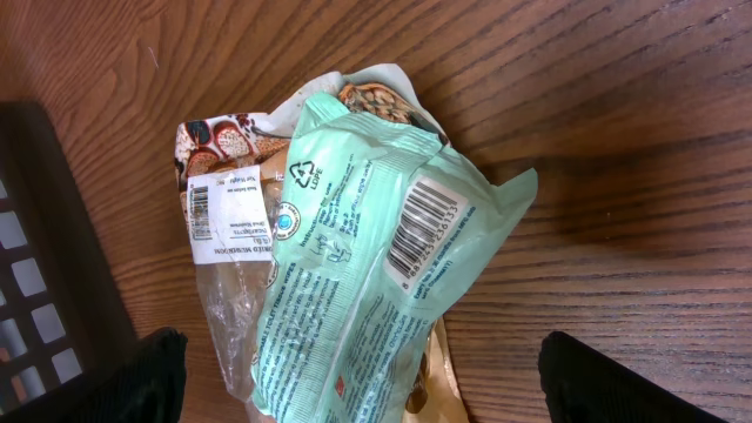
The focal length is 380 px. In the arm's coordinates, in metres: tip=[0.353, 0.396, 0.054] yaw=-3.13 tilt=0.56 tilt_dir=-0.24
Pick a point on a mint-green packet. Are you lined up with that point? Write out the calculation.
Mint-green packet: pixel (376, 259)
Going straight down, the gripper lands at: (392, 327)
Error right in the image ≈ -0.012 m
Error up in the image ≈ 0.012 m
Image right, in the arm's axes = (cos(yaw), sin(yaw)) = (cos(-3.13), sin(-3.13)) = (-1.000, -0.012)
Image up, in the arm's axes = (-sin(yaw), cos(yaw)) = (0.012, -1.000)
Move = error right × image right + error up × image up = -0.012 × (-1.000, -0.012) + 0.012 × (0.012, -1.000) = (0.012, -0.012) m
Target = tip + move = (0.353, 0.396) + (0.012, -0.012) = (0.365, 0.384) m
Distance to move = √(0.012² + (-0.012)²) = 0.017 m
Lined up (within 0.02 m)? 0.017 < 0.02, so yes
